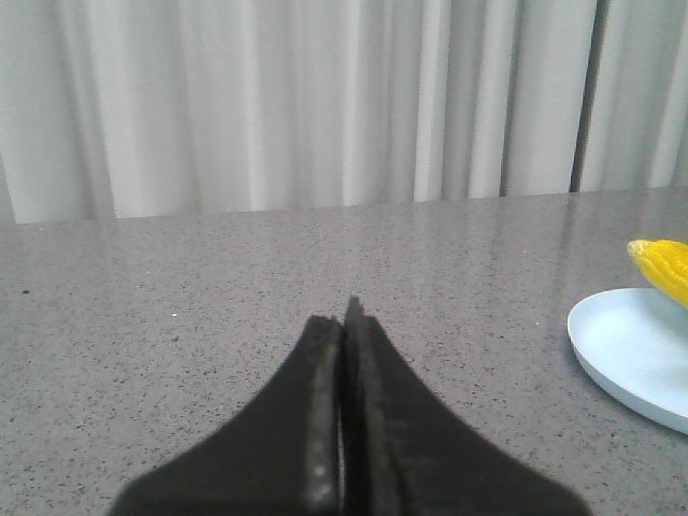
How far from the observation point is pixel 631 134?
811 mm

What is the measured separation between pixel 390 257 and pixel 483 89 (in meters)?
0.31

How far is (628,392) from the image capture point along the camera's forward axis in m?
0.35

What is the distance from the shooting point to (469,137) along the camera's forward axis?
2.553ft

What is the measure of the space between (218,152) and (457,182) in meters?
0.35

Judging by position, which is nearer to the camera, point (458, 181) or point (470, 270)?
point (470, 270)

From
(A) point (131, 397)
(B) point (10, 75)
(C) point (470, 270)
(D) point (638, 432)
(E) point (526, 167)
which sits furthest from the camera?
(E) point (526, 167)

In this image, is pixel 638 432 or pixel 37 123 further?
pixel 37 123

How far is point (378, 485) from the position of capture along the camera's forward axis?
2.71 inches

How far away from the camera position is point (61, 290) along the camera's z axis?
532 millimetres

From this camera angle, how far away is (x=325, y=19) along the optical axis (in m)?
0.69

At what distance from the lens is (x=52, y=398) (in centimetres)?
37.8

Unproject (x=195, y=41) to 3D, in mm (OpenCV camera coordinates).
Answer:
(-191, -246, 678)

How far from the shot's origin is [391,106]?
2.456 ft

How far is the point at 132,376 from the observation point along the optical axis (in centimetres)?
39.9

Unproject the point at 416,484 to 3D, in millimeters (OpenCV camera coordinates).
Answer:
(8, 29, 61)

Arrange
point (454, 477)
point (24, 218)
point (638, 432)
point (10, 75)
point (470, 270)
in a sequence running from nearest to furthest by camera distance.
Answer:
point (454, 477) < point (638, 432) < point (470, 270) < point (10, 75) < point (24, 218)

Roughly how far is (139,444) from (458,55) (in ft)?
2.04

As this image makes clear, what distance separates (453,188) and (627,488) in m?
0.55

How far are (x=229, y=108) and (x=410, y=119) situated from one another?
0.25 m

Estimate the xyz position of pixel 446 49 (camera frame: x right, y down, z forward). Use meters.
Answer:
(0.137, -0.248, 0.712)

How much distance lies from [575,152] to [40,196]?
2.517 ft

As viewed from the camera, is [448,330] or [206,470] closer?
[206,470]
